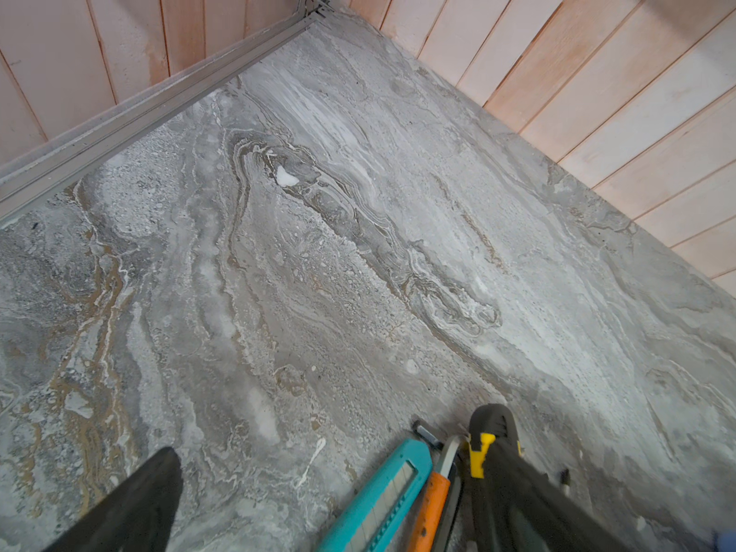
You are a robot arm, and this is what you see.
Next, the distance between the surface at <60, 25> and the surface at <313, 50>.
approx. 23.8 centimetres
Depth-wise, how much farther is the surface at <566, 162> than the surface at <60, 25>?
approx. 29.4 centimetres
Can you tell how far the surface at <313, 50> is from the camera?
approx. 36.6 centimetres
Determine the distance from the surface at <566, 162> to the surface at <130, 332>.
approx. 57.7 centimetres
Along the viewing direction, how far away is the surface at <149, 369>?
approx. 16.7 centimetres
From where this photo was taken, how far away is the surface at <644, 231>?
approx. 49.0 centimetres
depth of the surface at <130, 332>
approx. 17.1 centimetres
